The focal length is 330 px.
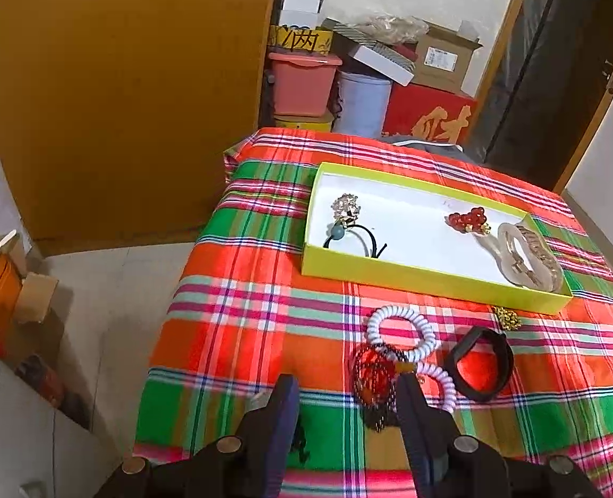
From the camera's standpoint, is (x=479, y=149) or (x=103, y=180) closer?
(x=103, y=180)

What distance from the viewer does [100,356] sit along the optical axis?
0.693m

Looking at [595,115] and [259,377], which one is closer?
[259,377]

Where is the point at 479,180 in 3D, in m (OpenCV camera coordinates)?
(0.275, -0.120, 0.470)

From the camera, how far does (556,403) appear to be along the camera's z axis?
7.73 inches

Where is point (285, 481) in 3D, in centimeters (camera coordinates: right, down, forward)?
(-1.7, 13.3, 15.5)

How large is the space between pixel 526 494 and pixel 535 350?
0.250 m

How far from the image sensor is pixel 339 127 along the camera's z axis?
1111 mm

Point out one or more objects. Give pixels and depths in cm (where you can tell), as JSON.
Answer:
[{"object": "red bead charm", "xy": [468, 220], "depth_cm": 34.2}, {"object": "black hair tie", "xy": [359, 239]}, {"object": "dark beaded necklace", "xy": [372, 382]}, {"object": "crystal clip", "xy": [346, 205], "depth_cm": 34.5}, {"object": "gold brooch", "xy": [506, 320], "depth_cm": 26.0}, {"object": "yellow-rimmed white tray", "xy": [428, 280], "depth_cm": 25.9}]

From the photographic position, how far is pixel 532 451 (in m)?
0.166

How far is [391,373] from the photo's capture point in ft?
0.687

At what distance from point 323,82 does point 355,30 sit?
0.217 m

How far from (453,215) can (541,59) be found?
183.5 centimetres

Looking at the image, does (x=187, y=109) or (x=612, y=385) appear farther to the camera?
(x=187, y=109)

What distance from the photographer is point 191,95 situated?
2.217 feet

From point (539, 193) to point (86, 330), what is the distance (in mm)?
1118

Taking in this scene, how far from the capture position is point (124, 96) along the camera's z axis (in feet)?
2.064

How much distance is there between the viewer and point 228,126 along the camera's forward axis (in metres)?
0.755
